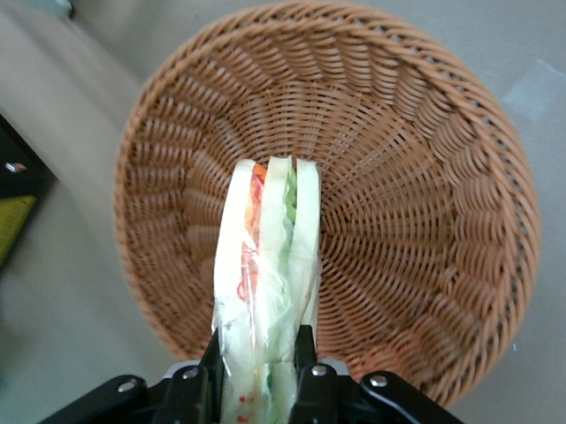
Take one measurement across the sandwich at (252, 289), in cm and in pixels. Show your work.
Real span: about 4.6 cm
Edges: (214, 288), (315, 292)
Span in pixels = sqrt((315 - 214)^2 + (292 - 288)^2) = 101 px
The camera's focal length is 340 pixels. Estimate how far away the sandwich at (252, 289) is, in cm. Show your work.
Distance = focal length * real span / span in pixels = 340 * 4.6 / 101 = 15.5 cm
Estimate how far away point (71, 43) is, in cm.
32.9
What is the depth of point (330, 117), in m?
0.248
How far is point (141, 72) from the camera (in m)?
0.309
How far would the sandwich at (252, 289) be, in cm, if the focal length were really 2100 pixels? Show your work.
Distance = focal length * real span / span in pixels = 2100 * 4.6 / 101 = 95.6 cm
